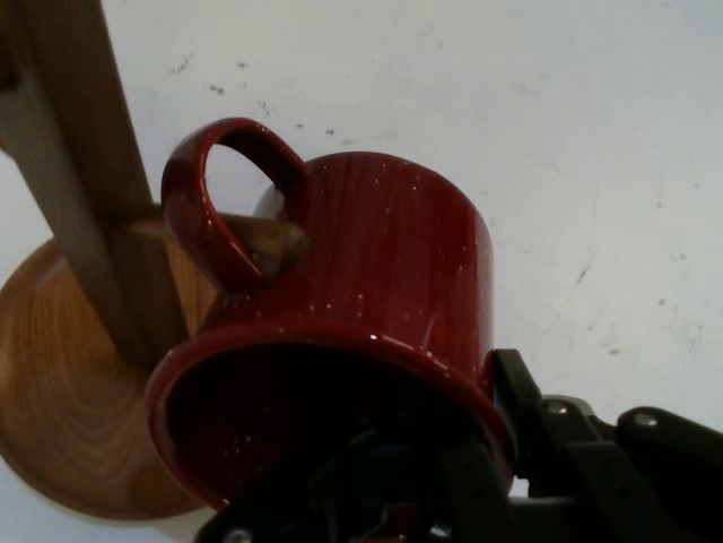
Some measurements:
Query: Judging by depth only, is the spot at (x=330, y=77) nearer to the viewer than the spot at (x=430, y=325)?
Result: no
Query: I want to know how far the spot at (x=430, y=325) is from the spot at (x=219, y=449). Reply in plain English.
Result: My estimate is 3.1 in.
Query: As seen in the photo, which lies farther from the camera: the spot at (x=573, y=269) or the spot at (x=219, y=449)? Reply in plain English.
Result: I think the spot at (x=573, y=269).
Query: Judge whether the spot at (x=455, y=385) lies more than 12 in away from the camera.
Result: no
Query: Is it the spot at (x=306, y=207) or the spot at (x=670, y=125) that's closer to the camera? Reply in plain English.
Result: Looks like the spot at (x=306, y=207).
